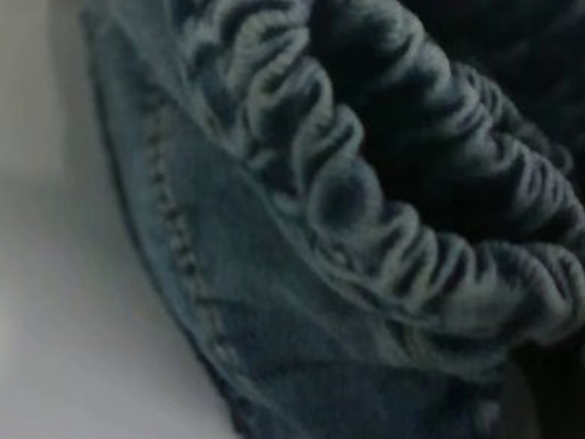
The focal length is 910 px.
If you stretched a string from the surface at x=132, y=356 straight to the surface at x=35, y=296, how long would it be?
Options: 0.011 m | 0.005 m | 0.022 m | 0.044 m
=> 0.044 m
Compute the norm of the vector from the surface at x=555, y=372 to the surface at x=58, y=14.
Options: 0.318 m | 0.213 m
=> 0.213 m
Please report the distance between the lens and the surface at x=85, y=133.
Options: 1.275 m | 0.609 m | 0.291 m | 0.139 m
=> 0.291 m
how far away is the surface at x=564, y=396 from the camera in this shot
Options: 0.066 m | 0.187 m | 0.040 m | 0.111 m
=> 0.111 m
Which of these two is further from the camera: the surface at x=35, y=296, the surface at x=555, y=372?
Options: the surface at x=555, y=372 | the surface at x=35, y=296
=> the surface at x=35, y=296
